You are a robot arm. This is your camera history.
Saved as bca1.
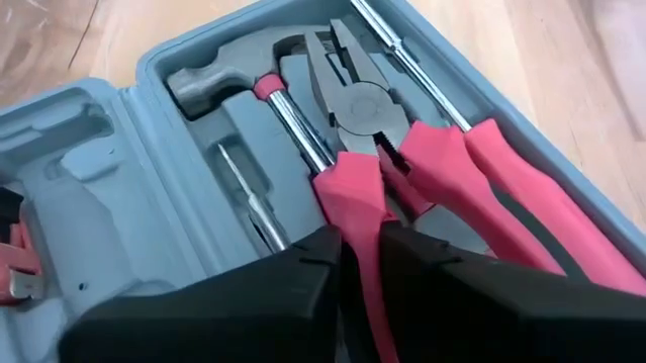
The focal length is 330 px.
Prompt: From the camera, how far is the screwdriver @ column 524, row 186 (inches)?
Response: I'd say 4.2 inches.

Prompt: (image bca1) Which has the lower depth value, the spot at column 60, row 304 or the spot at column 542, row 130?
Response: That would be the spot at column 60, row 304.

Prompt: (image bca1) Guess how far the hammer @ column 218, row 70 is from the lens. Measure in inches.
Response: I'd estimate 5.2 inches.

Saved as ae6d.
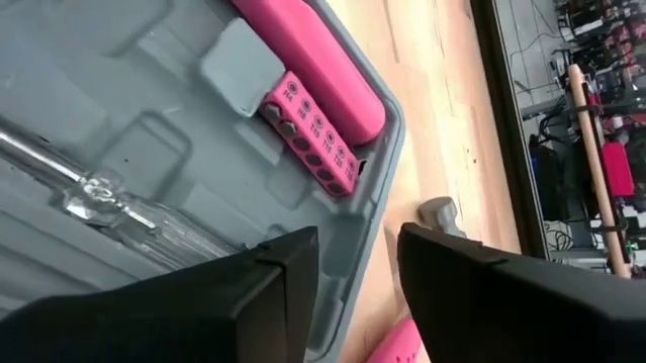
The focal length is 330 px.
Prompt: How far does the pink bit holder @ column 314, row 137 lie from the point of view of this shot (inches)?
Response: Approximately 4.9 inches.

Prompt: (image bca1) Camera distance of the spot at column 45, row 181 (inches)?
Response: Depth: 5.2 inches.

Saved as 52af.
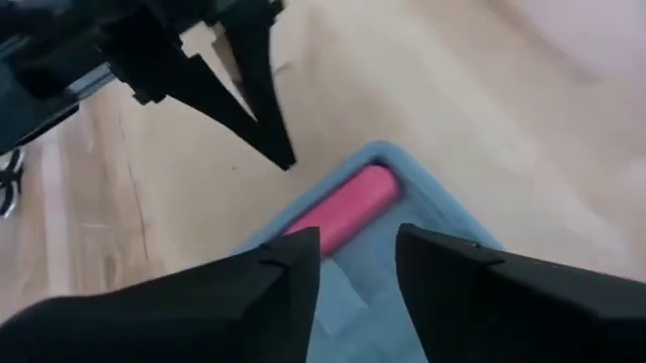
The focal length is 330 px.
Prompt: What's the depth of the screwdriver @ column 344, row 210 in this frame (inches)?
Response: Looks like 6.9 inches.

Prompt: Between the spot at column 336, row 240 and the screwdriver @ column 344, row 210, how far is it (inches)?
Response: 0.6 inches

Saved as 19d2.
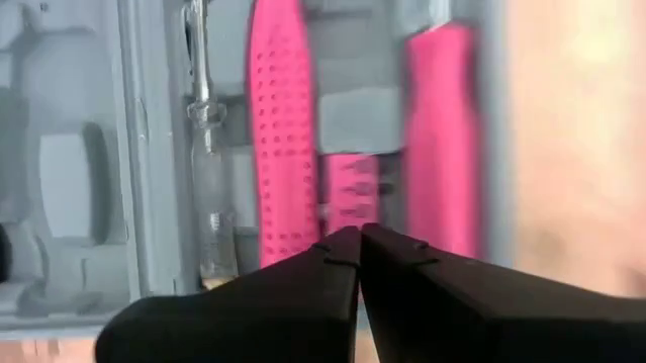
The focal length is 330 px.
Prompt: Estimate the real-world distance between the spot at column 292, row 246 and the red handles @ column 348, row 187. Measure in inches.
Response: My estimate is 1.1 inches.

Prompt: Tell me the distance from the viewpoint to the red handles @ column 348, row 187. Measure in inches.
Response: 4.4 inches, roughly.

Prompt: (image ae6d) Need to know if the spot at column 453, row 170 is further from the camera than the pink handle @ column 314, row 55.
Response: Yes

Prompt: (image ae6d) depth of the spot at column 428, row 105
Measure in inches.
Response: Roughly 8.9 inches.

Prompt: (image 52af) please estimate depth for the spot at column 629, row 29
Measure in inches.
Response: Looks like 7.2 inches.

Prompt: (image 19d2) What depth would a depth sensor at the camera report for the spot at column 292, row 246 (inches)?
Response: Close to 4.3 inches.

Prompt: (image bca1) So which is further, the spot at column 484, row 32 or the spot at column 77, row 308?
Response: I think the spot at column 484, row 32.

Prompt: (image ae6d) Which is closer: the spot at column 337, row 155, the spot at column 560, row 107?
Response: The spot at column 337, row 155 sits closer.

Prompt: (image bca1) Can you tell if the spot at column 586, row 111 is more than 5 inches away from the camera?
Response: Yes

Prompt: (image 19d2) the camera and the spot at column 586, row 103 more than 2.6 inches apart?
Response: Yes

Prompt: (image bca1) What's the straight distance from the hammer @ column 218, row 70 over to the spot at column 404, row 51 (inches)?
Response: It's about 3.1 inches.

